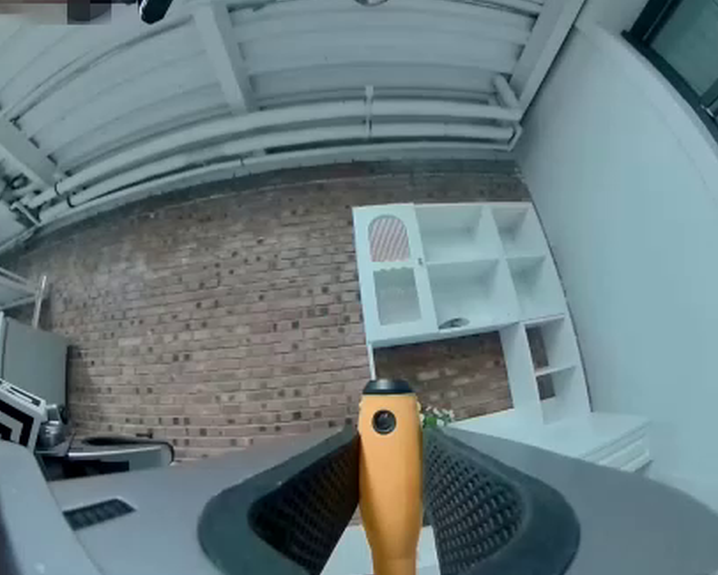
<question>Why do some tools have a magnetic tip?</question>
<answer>A magnetic tip holds steel screws or bits in place so they are less likely to fall.</answer>
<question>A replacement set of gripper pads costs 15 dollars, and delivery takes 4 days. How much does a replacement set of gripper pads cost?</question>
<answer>A replacement set of gripper pads costs 15 dollars.</answer>
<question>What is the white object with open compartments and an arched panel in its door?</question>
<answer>A shelving cabinet</answer>
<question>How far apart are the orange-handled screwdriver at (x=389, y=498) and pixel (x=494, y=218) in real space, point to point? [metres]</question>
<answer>1.53 metres</answer>
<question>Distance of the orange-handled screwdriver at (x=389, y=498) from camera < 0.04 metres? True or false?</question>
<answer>false</answer>
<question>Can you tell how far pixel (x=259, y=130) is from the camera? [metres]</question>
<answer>1.53 metres</answer>
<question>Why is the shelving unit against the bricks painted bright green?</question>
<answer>The shelving unit is not green; it is white.</answer>
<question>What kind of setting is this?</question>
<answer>It is an indoor room with a brick wall, white shelving and a white ceiling with exposed pipes.</answer>
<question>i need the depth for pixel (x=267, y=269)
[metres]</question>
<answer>1.53 metres</answer>
